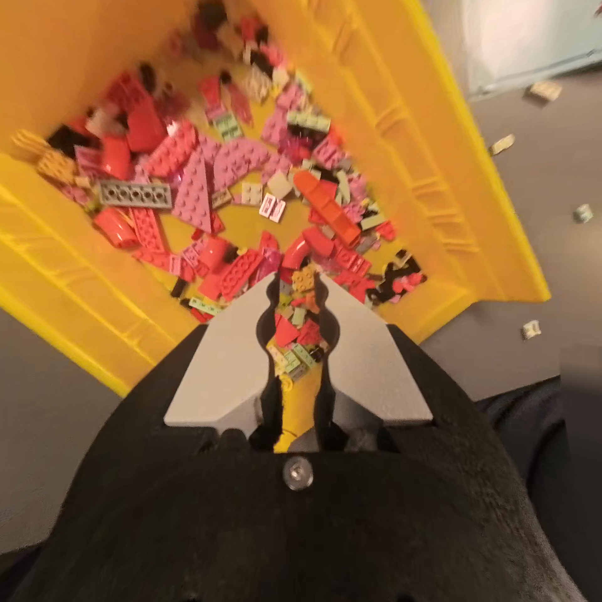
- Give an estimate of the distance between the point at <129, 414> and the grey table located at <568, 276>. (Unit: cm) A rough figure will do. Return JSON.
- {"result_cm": 39}
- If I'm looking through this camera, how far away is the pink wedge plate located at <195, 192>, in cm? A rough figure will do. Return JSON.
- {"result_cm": 19}
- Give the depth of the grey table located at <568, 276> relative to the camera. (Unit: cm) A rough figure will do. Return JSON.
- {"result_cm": 27}
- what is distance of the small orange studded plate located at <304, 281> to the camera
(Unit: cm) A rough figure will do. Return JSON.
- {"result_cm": 22}
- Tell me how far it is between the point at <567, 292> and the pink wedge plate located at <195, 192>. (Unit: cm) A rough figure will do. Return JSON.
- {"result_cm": 38}
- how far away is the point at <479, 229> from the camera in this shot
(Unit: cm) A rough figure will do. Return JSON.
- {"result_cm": 15}
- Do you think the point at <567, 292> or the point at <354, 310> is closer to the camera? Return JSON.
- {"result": "point at <354, 310>"}
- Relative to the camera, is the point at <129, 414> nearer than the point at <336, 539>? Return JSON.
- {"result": false}
